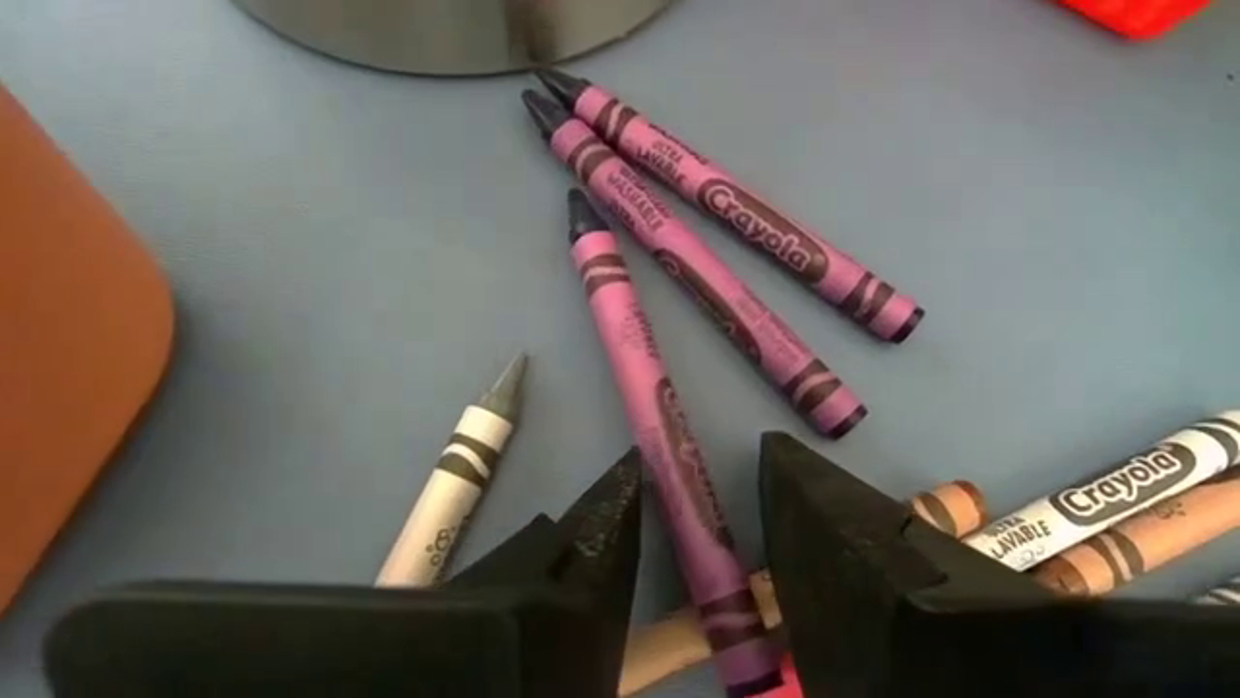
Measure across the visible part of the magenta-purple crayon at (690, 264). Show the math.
Real size ≈ 9.1 cm
Endpoints: (523, 96), (851, 427)
Size in pixels = √((851 − 523)² + (427 − 96)²) = 466 px
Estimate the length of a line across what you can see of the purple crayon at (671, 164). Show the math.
Real size ≈ 9.1 cm
Endpoints: (537, 73), (911, 329)
Size in pixels = √((911 − 537)² + (329 − 73)²) = 453 px
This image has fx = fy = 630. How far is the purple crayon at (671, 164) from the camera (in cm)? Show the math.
Distance = focal length × real size ÷ size in pixels = 630 × 9.1 ÷ 453 = 12.7 cm
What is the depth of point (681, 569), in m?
0.102
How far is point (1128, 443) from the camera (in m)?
0.117
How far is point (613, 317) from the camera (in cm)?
10.7
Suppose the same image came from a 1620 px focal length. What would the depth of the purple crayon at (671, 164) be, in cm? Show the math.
Distance = focal length × real size ÷ size in pixels = 1620 × 9.1 ÷ 453 = 32.5 cm
